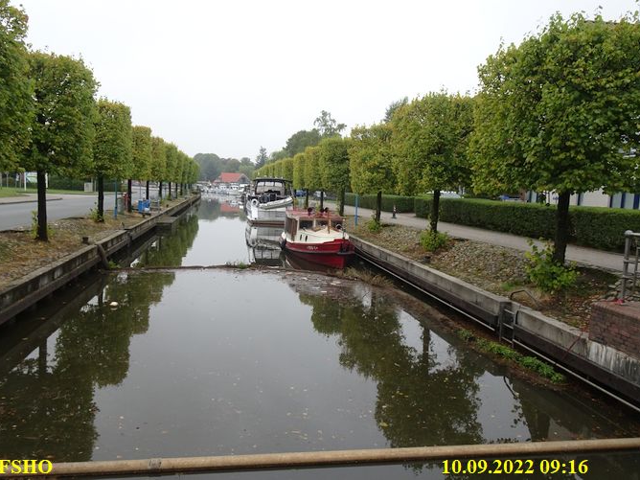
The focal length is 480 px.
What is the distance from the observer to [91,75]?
1511cm

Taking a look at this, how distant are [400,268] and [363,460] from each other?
1241 centimetres

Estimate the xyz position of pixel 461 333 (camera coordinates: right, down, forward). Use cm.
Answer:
(315, 209, 1087)

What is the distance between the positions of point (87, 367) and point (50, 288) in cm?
476

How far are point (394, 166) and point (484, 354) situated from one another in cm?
1190

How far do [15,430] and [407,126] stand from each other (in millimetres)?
14285

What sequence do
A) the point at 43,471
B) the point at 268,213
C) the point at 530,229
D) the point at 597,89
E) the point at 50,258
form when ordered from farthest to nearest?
1. the point at 268,213
2. the point at 530,229
3. the point at 50,258
4. the point at 597,89
5. the point at 43,471

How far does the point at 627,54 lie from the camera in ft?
28.9

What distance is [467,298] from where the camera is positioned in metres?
12.1

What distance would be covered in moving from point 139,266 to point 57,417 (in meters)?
12.7

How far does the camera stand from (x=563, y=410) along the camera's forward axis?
7256 mm

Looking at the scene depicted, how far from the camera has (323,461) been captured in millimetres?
5065

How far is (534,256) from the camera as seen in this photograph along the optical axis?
34.2 ft

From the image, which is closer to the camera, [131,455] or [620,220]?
[131,455]

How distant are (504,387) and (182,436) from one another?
208 inches

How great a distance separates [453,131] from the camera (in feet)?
51.8

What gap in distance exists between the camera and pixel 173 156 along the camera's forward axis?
1995 inches

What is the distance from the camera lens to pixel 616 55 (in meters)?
8.66

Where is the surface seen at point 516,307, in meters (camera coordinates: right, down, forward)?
(4.04, 1.38, 10.04)

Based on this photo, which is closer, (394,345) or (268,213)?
(394,345)

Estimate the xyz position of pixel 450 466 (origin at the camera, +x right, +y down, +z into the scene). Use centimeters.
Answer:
(148, 257, 553)

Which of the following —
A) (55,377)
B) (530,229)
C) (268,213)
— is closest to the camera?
(55,377)

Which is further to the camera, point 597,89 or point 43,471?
point 597,89
